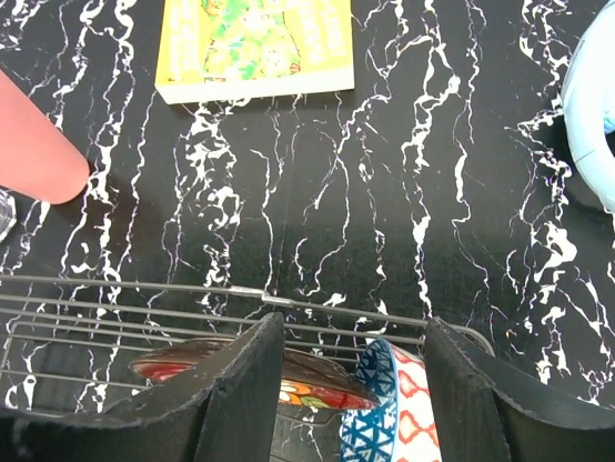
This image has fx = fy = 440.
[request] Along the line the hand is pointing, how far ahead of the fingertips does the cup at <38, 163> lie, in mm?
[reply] The cup at <38, 163> is 229 mm ahead.
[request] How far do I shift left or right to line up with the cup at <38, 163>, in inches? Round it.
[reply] It comes to 11 in to the left.
